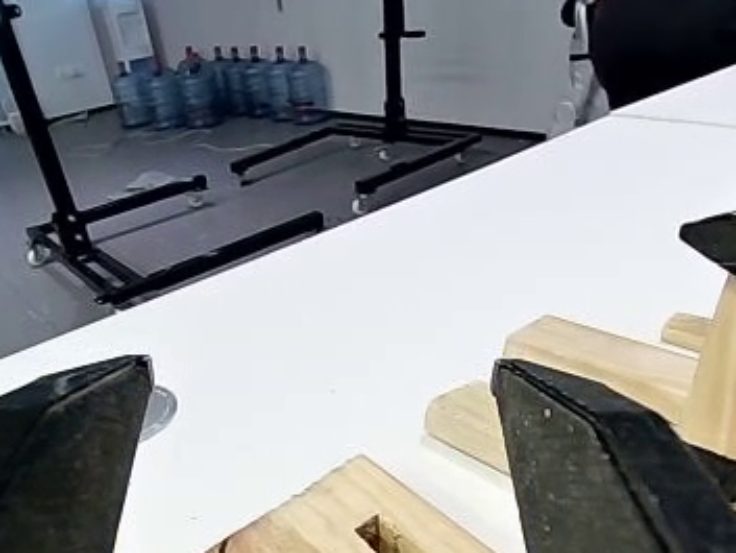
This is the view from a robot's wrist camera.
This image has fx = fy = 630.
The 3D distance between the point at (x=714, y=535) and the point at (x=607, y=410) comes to 1.8 cm.
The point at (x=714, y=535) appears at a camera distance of 5.7 cm.
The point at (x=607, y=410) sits 7.3 cm from the camera.
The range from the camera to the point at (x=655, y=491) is 6.1 cm.
